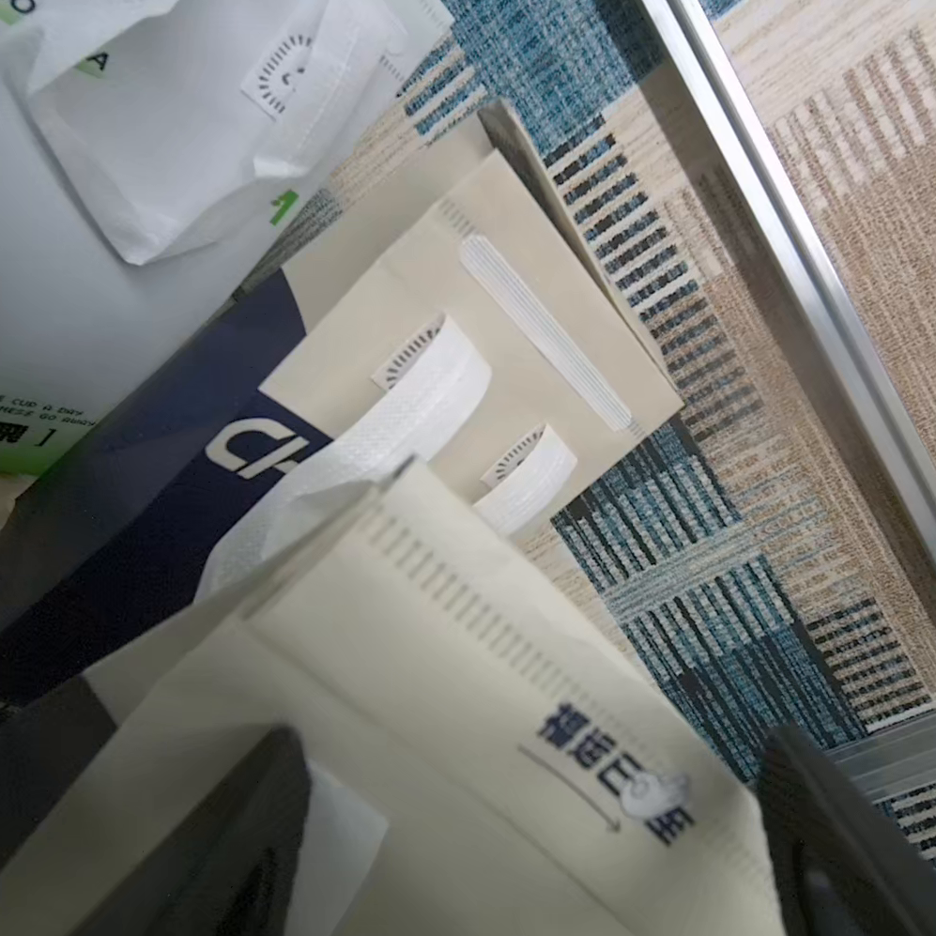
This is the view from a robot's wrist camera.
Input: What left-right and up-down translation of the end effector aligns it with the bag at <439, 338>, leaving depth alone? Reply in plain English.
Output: Aiming the tool tip at the bag at <439, 338> without moving forward requires 2.8 cm left and 2.5 cm up.
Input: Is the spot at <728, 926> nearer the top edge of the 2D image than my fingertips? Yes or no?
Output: No.
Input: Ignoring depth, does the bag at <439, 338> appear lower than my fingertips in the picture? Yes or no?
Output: No.
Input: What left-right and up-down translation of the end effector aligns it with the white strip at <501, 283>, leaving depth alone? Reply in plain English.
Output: Aiming the tool tip at the white strip at <501, 283> without moving forward requires 1.1 cm left and 3.5 cm up.
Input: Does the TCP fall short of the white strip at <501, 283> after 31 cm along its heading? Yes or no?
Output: No.
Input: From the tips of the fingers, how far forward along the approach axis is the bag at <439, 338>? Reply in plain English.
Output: The bag at <439, 338> lies ahead of the gripper tips, along the gripper axis, by 10.7 cm.
